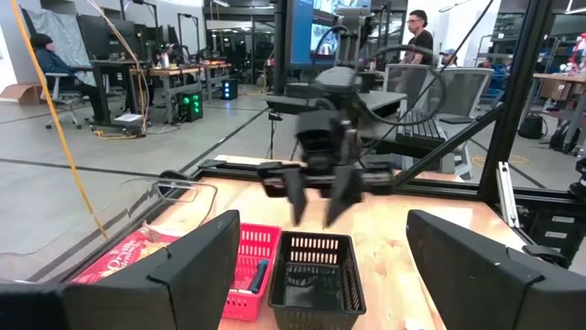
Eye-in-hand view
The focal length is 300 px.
Along the camera's viewing axis, pixel (276,187) is forty-three centimetres out.
Along the camera's viewing axis, pixel (28,92) is four hundred ninety-four centimetres out.
When pixel (286,288) and pixel (149,228) are compared by distance to the camera, the closer is pixel (286,288).
